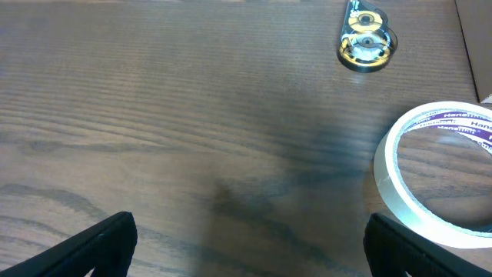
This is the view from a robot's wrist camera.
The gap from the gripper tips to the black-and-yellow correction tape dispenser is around 7.7 inches.
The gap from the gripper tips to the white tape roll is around 6.7 inches.
